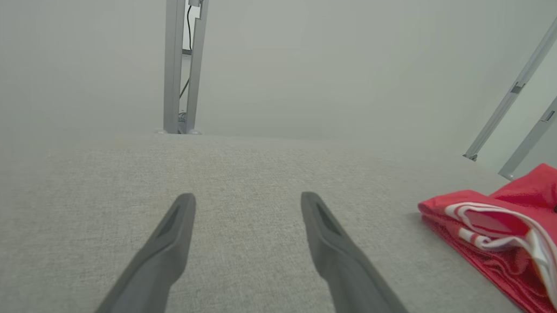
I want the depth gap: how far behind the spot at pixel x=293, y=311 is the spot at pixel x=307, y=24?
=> About 17.3 in.
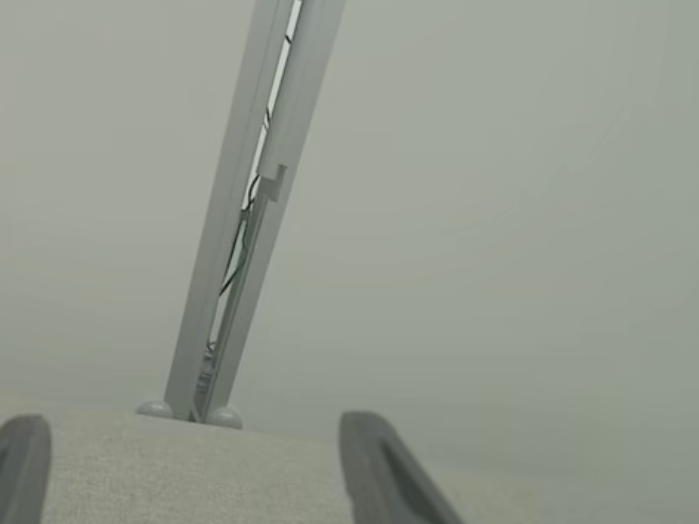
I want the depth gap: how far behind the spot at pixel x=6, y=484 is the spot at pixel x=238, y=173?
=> About 23.7 in.
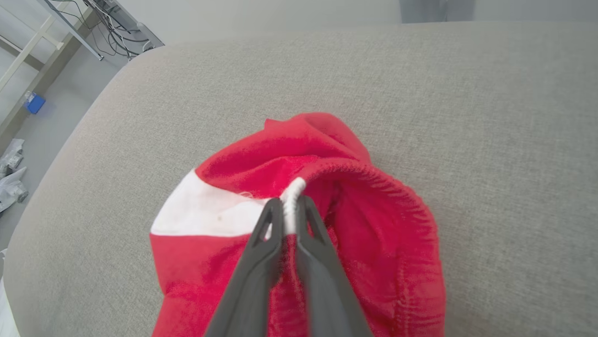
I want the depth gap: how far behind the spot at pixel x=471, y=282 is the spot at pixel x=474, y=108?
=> About 2.1 in.
